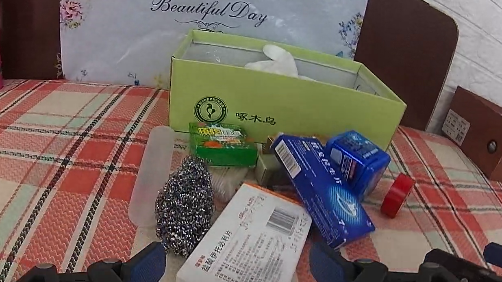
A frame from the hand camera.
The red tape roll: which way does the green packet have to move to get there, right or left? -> Right
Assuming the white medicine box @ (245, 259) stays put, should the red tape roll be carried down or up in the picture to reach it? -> Down
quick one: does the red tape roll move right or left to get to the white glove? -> Left
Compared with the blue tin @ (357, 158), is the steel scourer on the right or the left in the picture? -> Left
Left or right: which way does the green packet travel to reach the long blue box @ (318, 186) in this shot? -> Right
